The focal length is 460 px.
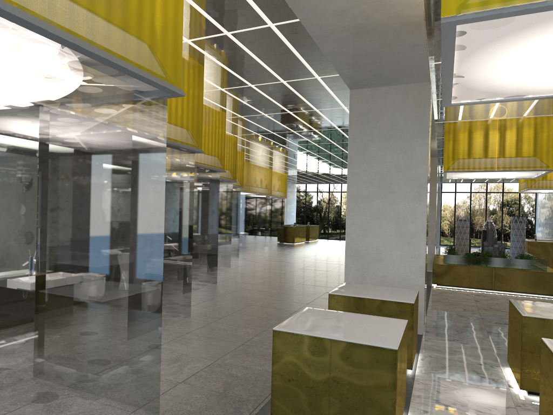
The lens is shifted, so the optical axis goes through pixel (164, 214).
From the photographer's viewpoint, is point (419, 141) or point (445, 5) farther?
point (419, 141)

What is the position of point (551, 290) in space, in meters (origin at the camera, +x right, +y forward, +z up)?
(12.64, 15.05, -2.50)

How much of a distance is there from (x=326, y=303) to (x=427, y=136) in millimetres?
5320

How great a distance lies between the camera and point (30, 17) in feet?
11.5

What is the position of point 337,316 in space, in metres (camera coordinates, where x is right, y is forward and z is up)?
(2.23, 5.98, -1.33)

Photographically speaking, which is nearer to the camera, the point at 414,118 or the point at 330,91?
the point at 414,118

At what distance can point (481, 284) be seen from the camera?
1603 centimetres

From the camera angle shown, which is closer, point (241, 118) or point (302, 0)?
point (302, 0)

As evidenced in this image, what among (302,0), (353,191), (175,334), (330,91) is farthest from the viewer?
(330,91)

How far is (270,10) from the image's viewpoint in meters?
7.79

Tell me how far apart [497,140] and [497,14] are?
47.9 ft

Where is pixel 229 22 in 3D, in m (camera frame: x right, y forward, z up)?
(1.19, 8.34, 3.46)

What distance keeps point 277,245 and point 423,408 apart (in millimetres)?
31300

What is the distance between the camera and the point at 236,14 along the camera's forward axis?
8.00 m

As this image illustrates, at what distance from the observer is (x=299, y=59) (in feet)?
33.5

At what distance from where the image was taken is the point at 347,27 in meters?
7.08

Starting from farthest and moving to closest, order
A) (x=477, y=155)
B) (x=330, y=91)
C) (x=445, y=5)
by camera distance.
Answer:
(x=477, y=155) → (x=330, y=91) → (x=445, y=5)

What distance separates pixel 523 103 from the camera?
13387 millimetres

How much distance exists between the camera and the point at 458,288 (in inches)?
654

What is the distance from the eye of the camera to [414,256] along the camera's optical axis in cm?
987

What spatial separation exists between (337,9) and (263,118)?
33.4 feet

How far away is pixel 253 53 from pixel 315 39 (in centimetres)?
241

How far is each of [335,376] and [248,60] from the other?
750cm
